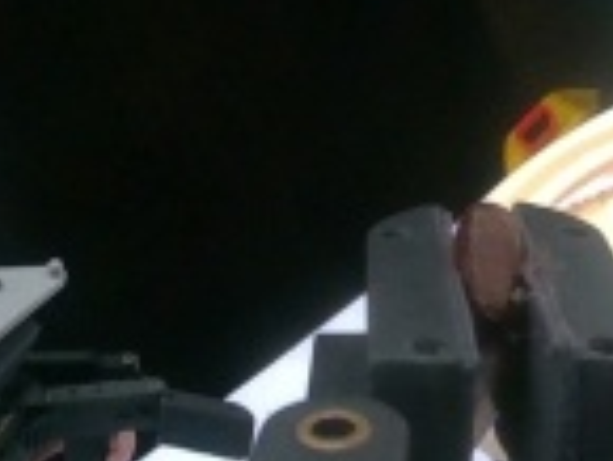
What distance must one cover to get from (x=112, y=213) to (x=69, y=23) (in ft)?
0.827

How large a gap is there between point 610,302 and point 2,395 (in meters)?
0.331

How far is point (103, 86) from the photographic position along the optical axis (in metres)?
1.231

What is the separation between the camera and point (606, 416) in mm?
74

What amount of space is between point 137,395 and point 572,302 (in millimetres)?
331

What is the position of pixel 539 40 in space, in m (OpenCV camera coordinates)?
(0.402, -0.327, 1.549)

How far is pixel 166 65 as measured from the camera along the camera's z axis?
1.263 metres

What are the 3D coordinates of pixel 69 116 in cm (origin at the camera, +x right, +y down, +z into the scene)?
(-30.0, -14.7, 121.7)

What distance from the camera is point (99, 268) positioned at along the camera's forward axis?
1.267 metres

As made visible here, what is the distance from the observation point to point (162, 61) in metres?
1.260

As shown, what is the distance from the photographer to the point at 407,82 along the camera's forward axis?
144.4 cm

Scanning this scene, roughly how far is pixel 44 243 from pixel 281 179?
1.134 ft

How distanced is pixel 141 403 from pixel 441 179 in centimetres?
115.4

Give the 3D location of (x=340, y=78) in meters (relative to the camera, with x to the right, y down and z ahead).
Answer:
(0.055, -0.229, 1.390)

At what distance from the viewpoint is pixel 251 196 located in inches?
53.33

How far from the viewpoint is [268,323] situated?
1390 millimetres

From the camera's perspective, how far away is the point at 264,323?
1.388m
